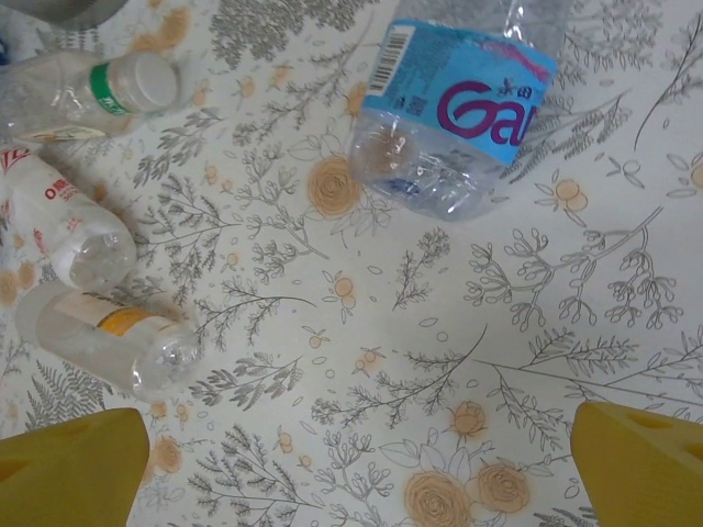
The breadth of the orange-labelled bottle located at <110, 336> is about 5.0 centimetres.
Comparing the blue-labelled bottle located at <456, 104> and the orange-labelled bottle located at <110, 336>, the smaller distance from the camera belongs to the blue-labelled bottle.
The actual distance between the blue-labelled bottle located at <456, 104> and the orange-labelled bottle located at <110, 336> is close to 26.7 centimetres.
